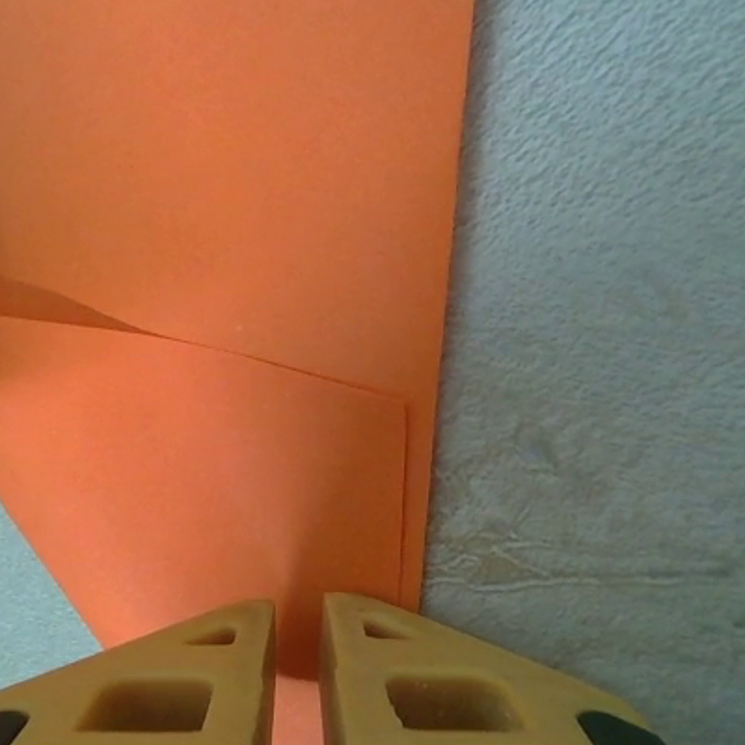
Measured sideways from the fingers, the position of the paper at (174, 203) is 1.6 cm to the left.
In my own camera frame, to point at the paper I have to go up.
The gripper's remaining advance to be level with the paper is 1.8 cm.
